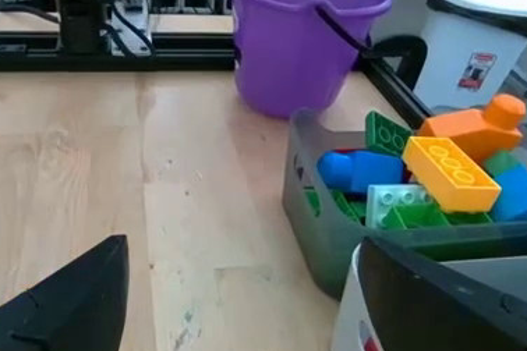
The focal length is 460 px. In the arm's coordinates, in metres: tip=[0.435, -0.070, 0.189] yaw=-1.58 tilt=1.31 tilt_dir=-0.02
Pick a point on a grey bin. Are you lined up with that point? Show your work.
Grey bin: at (425, 183)
Spot straight below the gripper: below the image
Offset right in the image ≈ 0.143 m
Offset up in the image ≈ 0.168 m
Image right, in the arm's axes = (cos(yaw), sin(yaw)) = (cos(-1.58), sin(-1.58)) = (-0.009, -1.000)
Image up, in the arm's axes = (-sin(yaw), cos(yaw)) = (1.000, -0.009)
Move = offset right × image right + offset up × image up = 0.143 × (-0.009, -1.000) + 0.168 × (1.000, -0.009) = (0.167, -0.145) m
New position = tip + move = (0.435, -0.070) + (0.167, -0.145) = (0.602, -0.215) m
Distance to move = √(0.167² + (-0.145)²) = 0.221 m
Lined up (within 0.02 m)? 0.221 ≥ 0.02, so no
